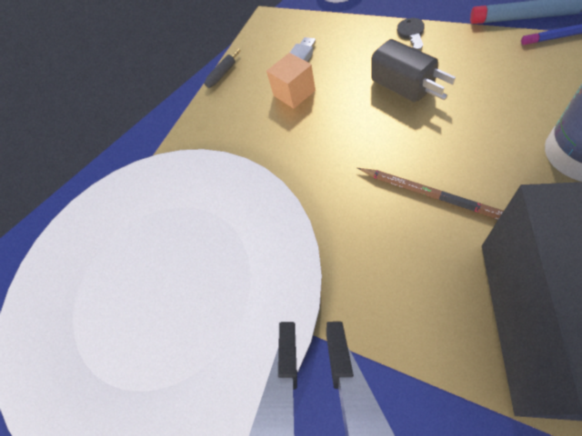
closer to camera: the box at x=539, y=298 or the plate at x=158, y=302?
The box
Are the camera and the pencil at x=434, y=193 separated by more than 400 millimeters? (Y/N)
N
What's the distance from my viewpoint to the charger at x=407, y=71? A rough figure will do.
271 millimeters
What's the range from the camera to the surface at x=446, y=369? A rough figure will do.
197 millimeters
The USB stick at x=304, y=48 is how far from the camera? A rough figure will do.
337 millimeters
Is it more than 200 millimeters from the camera to the block at x=291, y=80? (Y/N)
Y
am i right that the surface at x=155, y=179 is further from camera than the plug at x=221, y=69
(Y/N)
N
Range to the surface at x=23, y=366? A rough figure will do.
231 millimeters
